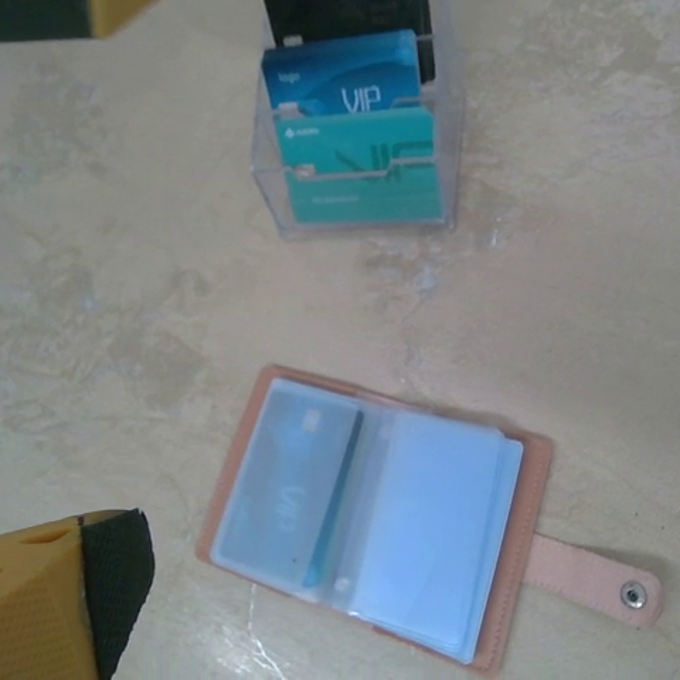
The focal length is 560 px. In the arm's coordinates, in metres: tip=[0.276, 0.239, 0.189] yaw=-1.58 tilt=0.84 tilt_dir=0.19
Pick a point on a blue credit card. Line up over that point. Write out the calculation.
Blue credit card: pixel (359, 74)
Where the gripper would land: (500, 541)
Offset right in the image ~ -0.059 m
Offset up in the image ~ 0.229 m
Image right, in the arm's axes = (cos(yaw), sin(yaw)) = (cos(-1.58), sin(-1.58)) = (-0.009, -1.000)
Image up, in the arm's axes = (-sin(yaw), cos(yaw)) = (1.000, -0.009)
Move = offset right * image right + offset up * image up = -0.059 * (-0.009, -1.000) + 0.229 * (1.000, -0.009) = (0.230, 0.057) m
New position = tip + move = (0.276, 0.239) + (0.230, 0.057) = (0.506, 0.296) m
Distance to move = sqrt(0.230**2 + 0.057**2) = 0.237 m
Lined up before the move (within 0.02 m)? 0.237 >= 0.02, so no
